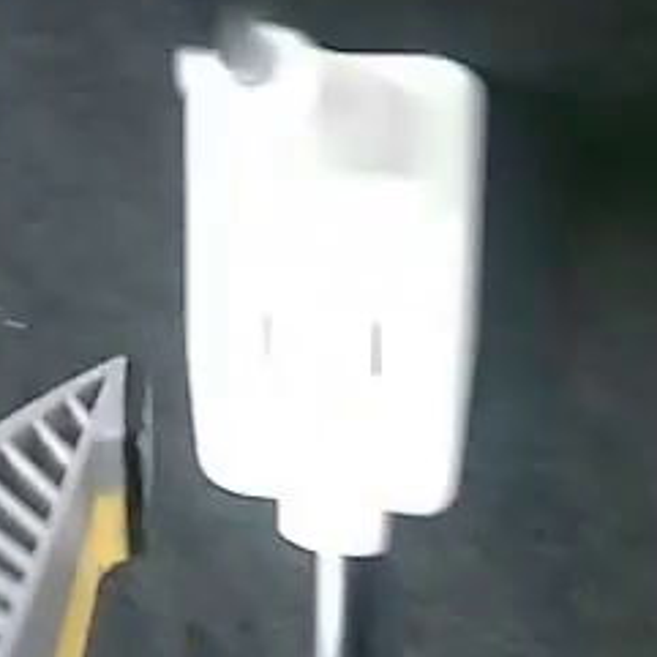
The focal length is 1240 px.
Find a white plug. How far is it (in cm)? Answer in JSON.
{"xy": [331, 284], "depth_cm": 13.6}
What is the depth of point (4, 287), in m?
0.169
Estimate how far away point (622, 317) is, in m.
0.146
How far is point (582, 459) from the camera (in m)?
0.149
